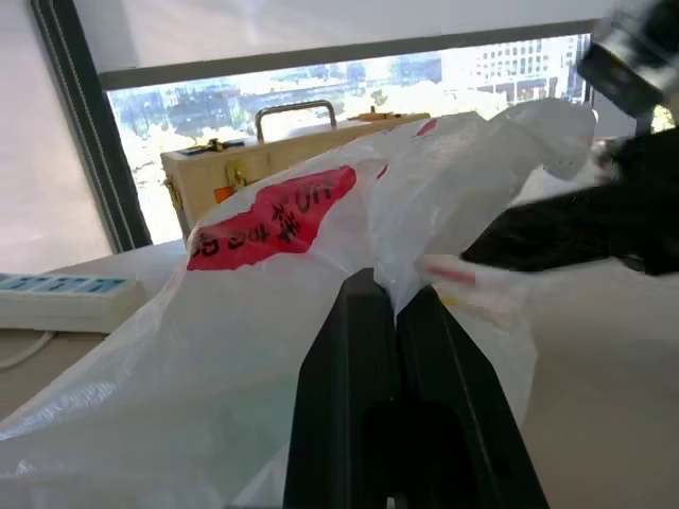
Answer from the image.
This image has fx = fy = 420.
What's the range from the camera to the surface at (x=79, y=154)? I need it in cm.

Depth: 71.2 centimetres.

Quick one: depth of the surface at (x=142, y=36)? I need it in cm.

It's about 68.1 centimetres away.

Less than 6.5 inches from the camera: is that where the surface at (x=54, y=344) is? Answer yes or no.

no

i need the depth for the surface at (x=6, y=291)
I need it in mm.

398 millimetres from the camera.

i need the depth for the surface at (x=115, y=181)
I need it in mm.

About 748 millimetres.

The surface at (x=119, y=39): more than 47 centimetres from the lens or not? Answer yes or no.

yes

